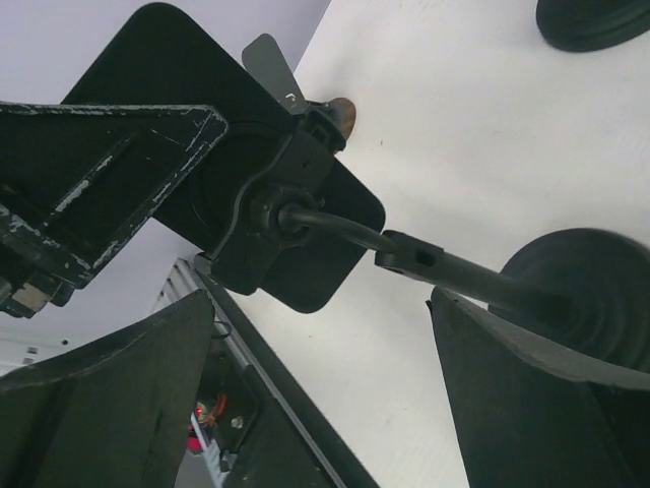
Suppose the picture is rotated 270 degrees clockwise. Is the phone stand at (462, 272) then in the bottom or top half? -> Top.
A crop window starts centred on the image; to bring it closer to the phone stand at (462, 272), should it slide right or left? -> Right.
